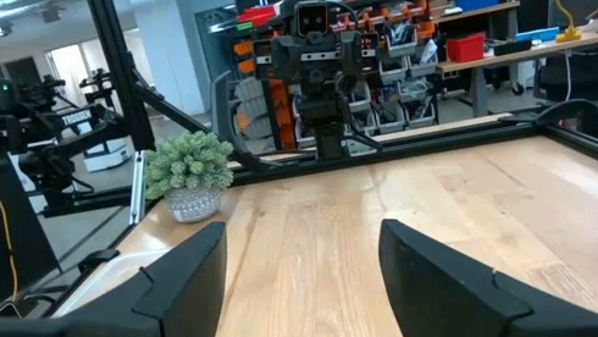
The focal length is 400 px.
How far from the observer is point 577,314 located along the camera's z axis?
6.1cm

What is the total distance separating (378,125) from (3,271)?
2378 mm

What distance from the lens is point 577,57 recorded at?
258.9cm

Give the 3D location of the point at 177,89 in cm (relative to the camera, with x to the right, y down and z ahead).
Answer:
(-160.7, -103.5, 506.9)

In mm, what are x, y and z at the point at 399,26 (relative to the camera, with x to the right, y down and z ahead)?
(543, -778, 2212)

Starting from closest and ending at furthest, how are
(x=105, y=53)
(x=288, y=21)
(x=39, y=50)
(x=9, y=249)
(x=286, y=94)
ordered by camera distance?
(x=288, y=21)
(x=105, y=53)
(x=9, y=249)
(x=286, y=94)
(x=39, y=50)

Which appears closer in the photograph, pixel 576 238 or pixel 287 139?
pixel 576 238

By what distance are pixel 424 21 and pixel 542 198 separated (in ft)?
6.479

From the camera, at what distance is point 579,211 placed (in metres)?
0.471

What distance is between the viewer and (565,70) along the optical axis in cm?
261.3

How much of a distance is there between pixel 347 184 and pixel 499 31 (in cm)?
482.8

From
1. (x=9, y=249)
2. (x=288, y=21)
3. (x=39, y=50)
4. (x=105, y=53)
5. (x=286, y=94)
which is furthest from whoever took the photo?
(x=39, y=50)

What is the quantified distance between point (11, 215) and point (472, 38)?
284.8 cm

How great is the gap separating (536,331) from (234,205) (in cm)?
65.0

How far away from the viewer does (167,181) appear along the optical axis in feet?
1.950

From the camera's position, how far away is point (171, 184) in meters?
0.592

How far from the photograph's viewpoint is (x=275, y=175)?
2.528 ft

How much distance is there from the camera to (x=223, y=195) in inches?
29.04

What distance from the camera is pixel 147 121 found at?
2.428 feet

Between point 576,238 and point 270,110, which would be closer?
point 576,238

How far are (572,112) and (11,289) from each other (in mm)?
2743

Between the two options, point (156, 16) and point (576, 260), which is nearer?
point (576, 260)

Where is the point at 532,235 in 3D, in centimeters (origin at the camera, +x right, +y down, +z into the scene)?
(24.8, 7.1, 44.3)
